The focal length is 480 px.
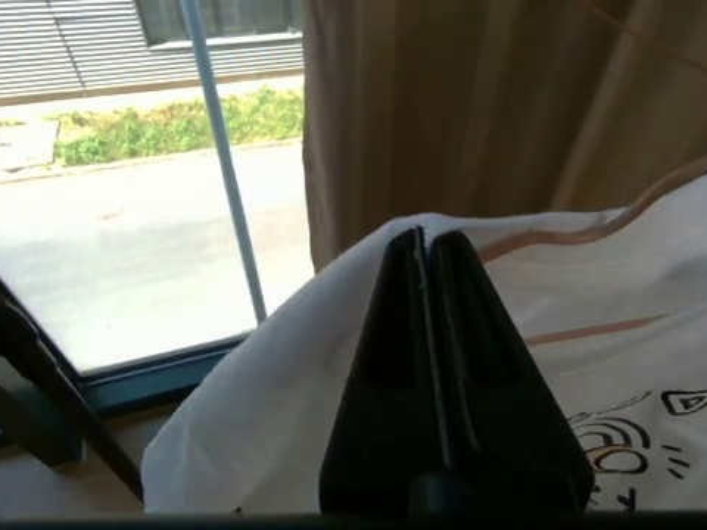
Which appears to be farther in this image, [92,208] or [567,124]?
[92,208]

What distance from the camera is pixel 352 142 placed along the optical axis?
619 mm

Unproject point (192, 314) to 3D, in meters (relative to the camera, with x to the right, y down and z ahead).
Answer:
(-0.390, 0.120, 1.197)

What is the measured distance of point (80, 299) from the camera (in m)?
1.067

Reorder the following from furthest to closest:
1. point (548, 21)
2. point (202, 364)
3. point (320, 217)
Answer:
point (202, 364)
point (320, 217)
point (548, 21)

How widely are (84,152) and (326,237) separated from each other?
0.436 metres

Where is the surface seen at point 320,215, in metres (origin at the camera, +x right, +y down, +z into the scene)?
(-0.048, -0.074, 0.719)

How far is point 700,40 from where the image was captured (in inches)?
22.84

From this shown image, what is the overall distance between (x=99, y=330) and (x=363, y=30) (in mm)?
957

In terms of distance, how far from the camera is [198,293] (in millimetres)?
1147

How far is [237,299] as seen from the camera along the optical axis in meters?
1.198

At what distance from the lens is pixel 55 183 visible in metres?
0.836

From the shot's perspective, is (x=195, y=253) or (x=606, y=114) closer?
(x=606, y=114)

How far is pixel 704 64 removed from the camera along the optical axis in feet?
1.960

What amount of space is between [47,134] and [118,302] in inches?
17.36

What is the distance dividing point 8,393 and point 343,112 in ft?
2.714

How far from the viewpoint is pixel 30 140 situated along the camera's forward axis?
2.518 feet

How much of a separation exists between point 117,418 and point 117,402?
0.060 m

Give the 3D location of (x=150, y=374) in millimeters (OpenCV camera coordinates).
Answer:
(-519, 283, 1273)

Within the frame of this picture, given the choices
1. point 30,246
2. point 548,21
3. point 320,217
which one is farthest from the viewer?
point 30,246

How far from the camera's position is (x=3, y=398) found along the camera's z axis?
93.7 centimetres

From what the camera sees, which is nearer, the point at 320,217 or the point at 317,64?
the point at 317,64

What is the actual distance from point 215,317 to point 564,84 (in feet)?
3.120
